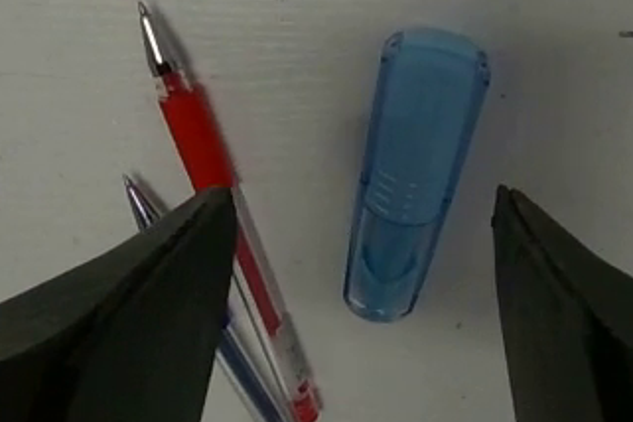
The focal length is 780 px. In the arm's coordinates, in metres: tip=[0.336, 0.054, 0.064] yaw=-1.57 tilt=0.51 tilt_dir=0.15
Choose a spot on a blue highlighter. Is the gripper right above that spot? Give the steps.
Blue highlighter: at (432, 73)
Where the gripper would land: (387, 119)
Gap right in the picture ~ 0.011 m
Gap up in the picture ~ 0.013 m
Picture right, in the arm's axes = (cos(yaw), sin(yaw)) = (cos(-1.57), sin(-1.57)) = (0.001, -1.000)
Picture up, in the arm's axes = (-sin(yaw), cos(yaw)) = (1.000, 0.001)
Move = gap right * picture right + gap up * picture up = 0.011 * (0.001, -1.000) + 0.013 * (1.000, 0.001) = (0.013, -0.011) m
Goal = tip + move = (0.336, 0.054) + (0.013, -0.011) = (0.349, 0.043) m
Length of the move = sqrt(0.013**2 + (-0.011)**2) = 0.017 m
Lined up (within 0.02 m)? 0.017 < 0.02, so yes
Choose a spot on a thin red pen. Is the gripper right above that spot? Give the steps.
Thin red pen: at (184, 99)
Where the gripper would land: (387, 119)
Gap right in the picture ~ -0.052 m
Gap up in the picture ~ 0.002 m
Picture right, in the arm's axes = (cos(yaw), sin(yaw)) = (cos(-1.57), sin(-1.57)) = (0.001, -1.000)
Picture up, in the arm's axes = (-sin(yaw), cos(yaw)) = (1.000, 0.001)
Move = gap right * picture right + gap up * picture up = -0.052 * (0.001, -1.000) + 0.002 * (1.000, 0.001) = (0.002, 0.052) m
Goal = tip + move = (0.336, 0.054) + (0.002, 0.052) = (0.338, 0.106) m
Length of the move = sqrt(0.002**2 + 0.052**2) = 0.052 m
Lined up (within 0.02 m)? 0.052 >= 0.02, so no
